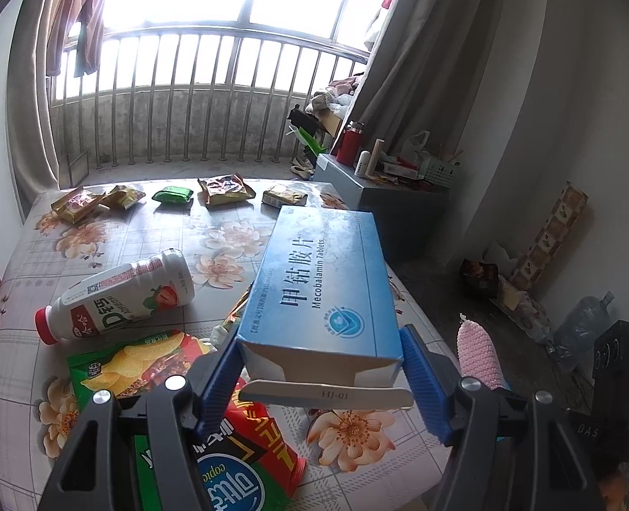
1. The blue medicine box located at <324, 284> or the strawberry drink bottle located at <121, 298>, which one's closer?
That would be the blue medicine box.
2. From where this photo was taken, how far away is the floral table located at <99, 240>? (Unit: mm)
Maybe 326 mm.
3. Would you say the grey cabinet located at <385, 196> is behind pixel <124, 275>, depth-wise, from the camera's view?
yes
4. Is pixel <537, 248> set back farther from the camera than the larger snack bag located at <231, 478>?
yes
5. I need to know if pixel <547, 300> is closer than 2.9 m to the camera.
yes
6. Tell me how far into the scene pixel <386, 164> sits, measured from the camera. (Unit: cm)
I'd say 108.2 cm.
